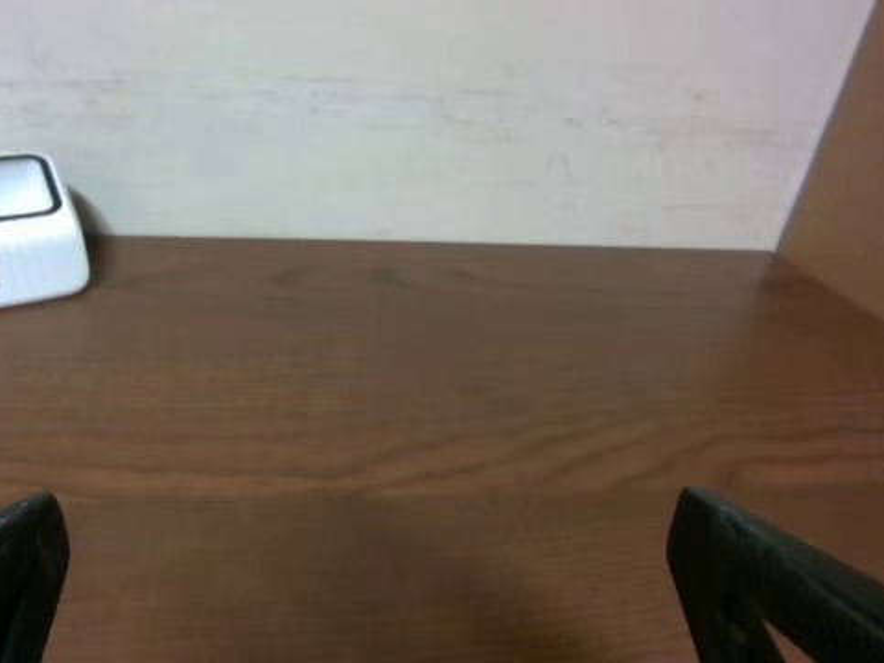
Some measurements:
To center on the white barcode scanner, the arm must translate left.
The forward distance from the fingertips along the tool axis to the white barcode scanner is 35.9 centimeters.
